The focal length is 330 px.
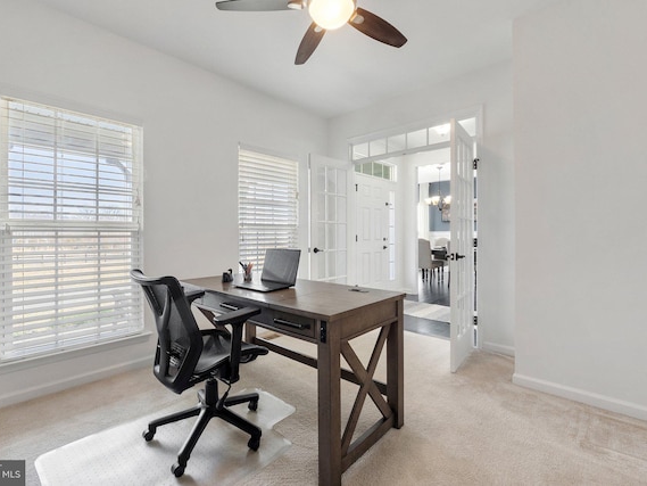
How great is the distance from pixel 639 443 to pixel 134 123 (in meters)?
3.92

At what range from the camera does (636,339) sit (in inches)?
81.9

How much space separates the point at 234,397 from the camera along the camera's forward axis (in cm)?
195

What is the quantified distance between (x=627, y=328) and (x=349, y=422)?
1.85m

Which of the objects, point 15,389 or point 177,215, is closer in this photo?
point 15,389

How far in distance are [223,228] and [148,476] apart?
2.18 meters

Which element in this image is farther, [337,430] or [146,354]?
[146,354]

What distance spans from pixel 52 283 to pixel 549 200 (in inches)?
140

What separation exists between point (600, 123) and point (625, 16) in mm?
643

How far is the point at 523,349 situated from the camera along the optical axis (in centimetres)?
250

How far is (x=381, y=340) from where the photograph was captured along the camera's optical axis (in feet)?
5.97

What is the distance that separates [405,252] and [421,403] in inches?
156

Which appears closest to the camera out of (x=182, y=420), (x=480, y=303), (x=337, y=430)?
(x=337, y=430)

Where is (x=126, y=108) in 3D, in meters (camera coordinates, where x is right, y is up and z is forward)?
(-1.61, 1.09, 2.61)

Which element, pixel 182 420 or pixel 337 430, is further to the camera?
pixel 182 420

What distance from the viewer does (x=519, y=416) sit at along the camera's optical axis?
81.3 inches

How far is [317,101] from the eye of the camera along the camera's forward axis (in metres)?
3.95

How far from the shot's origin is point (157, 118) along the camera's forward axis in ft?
9.13

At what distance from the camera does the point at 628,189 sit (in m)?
2.09

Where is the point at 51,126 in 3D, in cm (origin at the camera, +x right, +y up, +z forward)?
(-194, 83, 226)

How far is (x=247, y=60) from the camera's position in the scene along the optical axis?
2.98m

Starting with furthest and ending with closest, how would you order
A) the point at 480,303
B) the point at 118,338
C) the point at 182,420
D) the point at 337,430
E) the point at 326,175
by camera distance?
the point at 326,175 > the point at 480,303 > the point at 118,338 > the point at 182,420 > the point at 337,430

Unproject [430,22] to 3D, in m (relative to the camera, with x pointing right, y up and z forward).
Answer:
(0.81, 1.67, 2.52)
